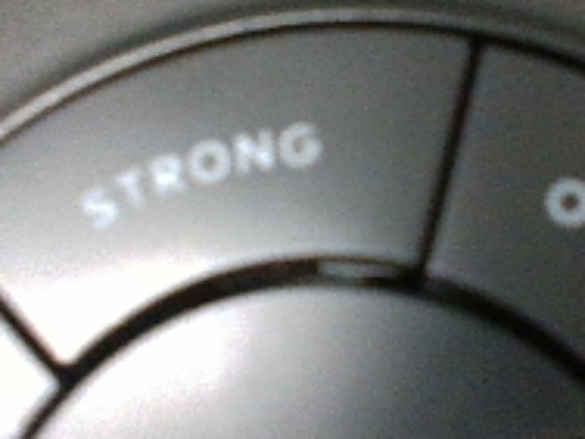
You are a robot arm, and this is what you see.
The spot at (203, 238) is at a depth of 5 cm.
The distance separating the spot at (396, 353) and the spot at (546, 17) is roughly 2 cm.
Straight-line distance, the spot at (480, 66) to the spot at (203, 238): 2 cm.
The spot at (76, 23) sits 6 cm from the camera.
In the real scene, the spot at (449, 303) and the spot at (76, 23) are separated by 3 cm, point to point.
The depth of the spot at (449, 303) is 5 cm.
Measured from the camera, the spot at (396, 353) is 5 cm away.
